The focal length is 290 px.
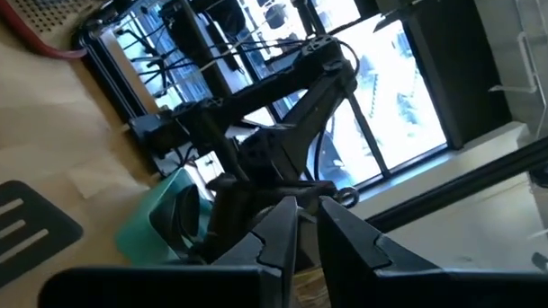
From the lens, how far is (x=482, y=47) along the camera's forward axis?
3079mm

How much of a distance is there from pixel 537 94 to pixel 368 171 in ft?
5.926

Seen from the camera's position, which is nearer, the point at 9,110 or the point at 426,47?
the point at 9,110

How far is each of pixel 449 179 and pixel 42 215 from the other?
3.712m

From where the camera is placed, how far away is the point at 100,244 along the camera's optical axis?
1.275 feet

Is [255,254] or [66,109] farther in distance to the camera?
[66,109]

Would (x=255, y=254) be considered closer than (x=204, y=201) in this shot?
Yes

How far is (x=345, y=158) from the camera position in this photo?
3.644 m

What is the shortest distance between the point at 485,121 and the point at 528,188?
2.729 feet

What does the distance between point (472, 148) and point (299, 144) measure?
140.09 inches

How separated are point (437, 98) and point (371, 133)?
0.813 meters

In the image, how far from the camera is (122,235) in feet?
1.355

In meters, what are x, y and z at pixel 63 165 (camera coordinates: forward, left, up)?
(0.395, 0.286, -0.016)

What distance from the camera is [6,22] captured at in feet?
1.385

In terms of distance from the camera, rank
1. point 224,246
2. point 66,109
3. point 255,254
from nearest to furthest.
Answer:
point 255,254, point 224,246, point 66,109

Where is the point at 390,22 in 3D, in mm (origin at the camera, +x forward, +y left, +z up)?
(3166, -1270, 1445)

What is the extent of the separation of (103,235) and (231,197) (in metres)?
0.216

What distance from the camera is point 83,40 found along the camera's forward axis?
48.3cm

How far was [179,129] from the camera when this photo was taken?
58.7cm

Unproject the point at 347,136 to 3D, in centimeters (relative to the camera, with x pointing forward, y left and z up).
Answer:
(358.2, -91.0, 22.0)

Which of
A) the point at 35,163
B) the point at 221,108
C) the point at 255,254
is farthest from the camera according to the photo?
the point at 221,108

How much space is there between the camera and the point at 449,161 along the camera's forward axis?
3.220 metres

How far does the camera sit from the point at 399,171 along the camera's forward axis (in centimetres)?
352.4
